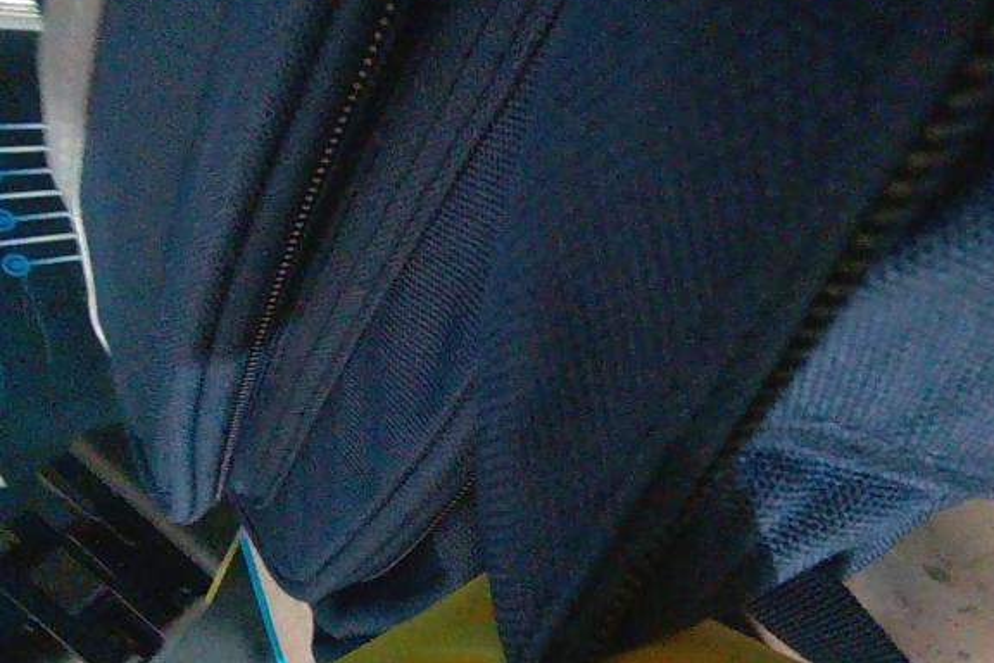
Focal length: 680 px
in-hand camera vertical offset from the tool axis to the bag at pixel 446,235	up by 47 mm
the bag at pixel 446,235 lateral position vs fingertips	left by 17 mm
